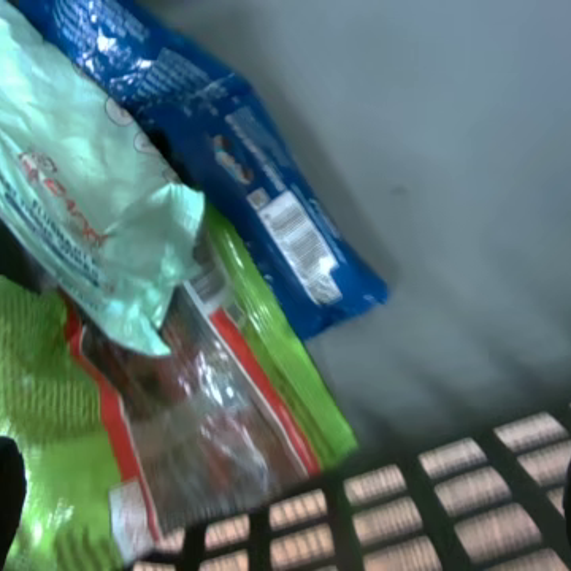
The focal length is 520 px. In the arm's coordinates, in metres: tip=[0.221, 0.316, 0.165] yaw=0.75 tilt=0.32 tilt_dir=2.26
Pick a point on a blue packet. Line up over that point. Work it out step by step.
Blue packet: at (187, 97)
Going straight down, the gripper lands at: (279, 328)
Gap right in the image ≈ -0.035 m
Gap up in the image ≈ 0.091 m
Image right, in the arm's axes = (cos(yaw), sin(yaw)) = (cos(0.75), sin(0.75)) = (0.732, 0.682)
Image up, in the arm's axes = (-sin(yaw), cos(yaw)) = (-0.682, 0.732)
Move = gap right × image right + gap up × image up = -0.035 × (0.732, 0.682) + 0.091 × (-0.682, 0.732) = (-0.088, 0.043) m
New position = tip + move = (0.221, 0.316) + (-0.088, 0.043) = (0.133, 0.359) m
Length of the move = √((-0.088)² + 0.043²) = 0.098 m
Already lined up (within 0.02 m)? 0.098 ≥ 0.02, so no
